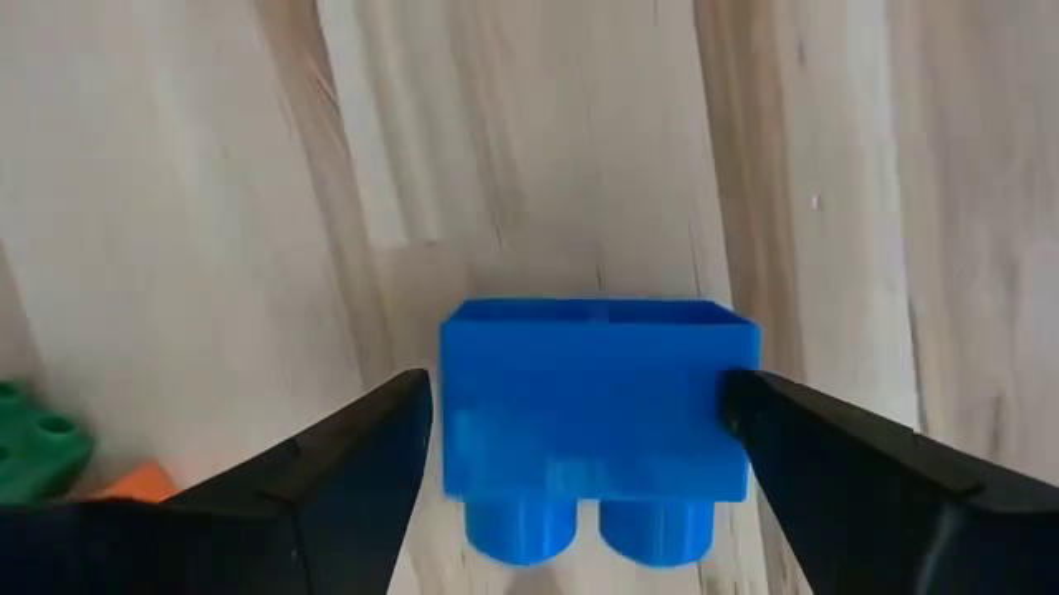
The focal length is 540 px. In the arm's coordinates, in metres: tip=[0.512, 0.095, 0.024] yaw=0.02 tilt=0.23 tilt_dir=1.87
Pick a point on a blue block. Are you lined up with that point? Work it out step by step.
Blue block: at (598, 420)
Where the gripper would land: (592, 391)
Error right in the picture ≈ 0.002 m
Error up in the picture ≈ -0.005 m
Picture right, in the arm's axes = (cos(yaw), sin(yaw)) = (cos(0.02), sin(0.02)) = (1.000, 0.020)
Picture up, in the arm's axes = (-sin(yaw), cos(yaw)) = (-0.020, 1.000)
Move = error right × picture right + error up × picture up = 0.002 × (1.000, 0.020) + (-0.005) × (-0.020, 1.000) = (0.002, -0.005) m
New position = tip + move = (0.512, 0.095) + (0.002, -0.005) = (0.514, 0.090) m
Length of the move = √(0.002² + (-0.005)²) = 0.005 m
Lined up (within 0.02 m)? 0.005 < 0.02, so yes
